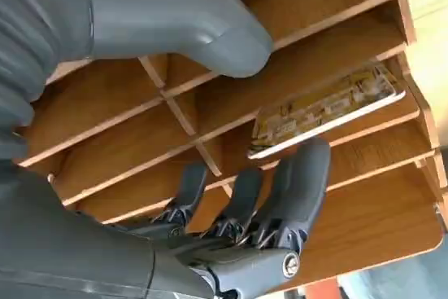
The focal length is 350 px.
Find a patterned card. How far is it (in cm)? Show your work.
Location: (326, 107)
Edge pixels: (253, 137), (393, 78)
Span in pixels = sqrt((393 - 253)**2 + (137 - 78)**2) = 152 px
Real span ~ 5.4 cm
Depth = focal length * real span / span in pixels = 350 * 5.4 / 152 = 12.4 cm
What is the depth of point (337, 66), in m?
0.145
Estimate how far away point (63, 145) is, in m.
0.168
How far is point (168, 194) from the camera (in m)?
0.186
